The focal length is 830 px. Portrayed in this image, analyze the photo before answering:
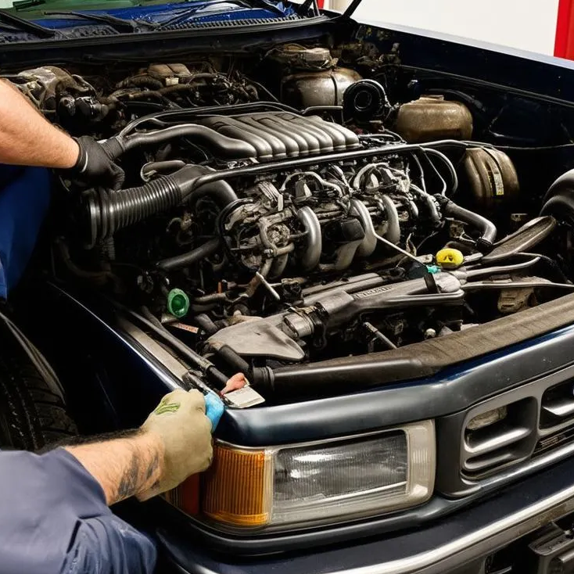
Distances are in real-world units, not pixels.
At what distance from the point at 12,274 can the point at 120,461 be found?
1.94 ft

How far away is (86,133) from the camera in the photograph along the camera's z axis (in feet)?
7.53

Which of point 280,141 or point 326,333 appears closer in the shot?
point 326,333

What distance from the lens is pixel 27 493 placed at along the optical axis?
962 millimetres

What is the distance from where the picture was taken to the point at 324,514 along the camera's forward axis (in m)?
1.45

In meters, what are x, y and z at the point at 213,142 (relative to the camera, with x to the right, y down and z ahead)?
(-0.19, -0.37, 2.14)

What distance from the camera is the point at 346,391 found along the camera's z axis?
1464 millimetres

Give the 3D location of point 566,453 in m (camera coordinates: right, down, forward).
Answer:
(0.56, 0.33, 1.69)

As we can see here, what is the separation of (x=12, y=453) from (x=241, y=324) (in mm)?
763

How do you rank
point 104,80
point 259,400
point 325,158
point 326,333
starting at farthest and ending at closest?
point 104,80 → point 325,158 → point 326,333 → point 259,400

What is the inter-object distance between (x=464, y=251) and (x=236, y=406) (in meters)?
1.00

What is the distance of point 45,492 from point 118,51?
77.3 inches

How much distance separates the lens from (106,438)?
54.9 inches

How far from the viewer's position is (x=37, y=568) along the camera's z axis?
0.92 meters

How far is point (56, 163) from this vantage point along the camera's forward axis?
1.70 m

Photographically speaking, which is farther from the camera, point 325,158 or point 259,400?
point 325,158

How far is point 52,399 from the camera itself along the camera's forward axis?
1.83m

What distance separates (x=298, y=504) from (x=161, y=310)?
24.4 inches

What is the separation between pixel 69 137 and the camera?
1.77 metres

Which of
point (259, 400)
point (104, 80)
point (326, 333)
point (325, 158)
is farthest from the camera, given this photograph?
point (104, 80)

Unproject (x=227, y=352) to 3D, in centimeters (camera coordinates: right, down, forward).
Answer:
(-11, 12, 156)

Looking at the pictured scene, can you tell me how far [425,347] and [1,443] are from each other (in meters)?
0.97

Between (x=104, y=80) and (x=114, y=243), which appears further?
(x=104, y=80)
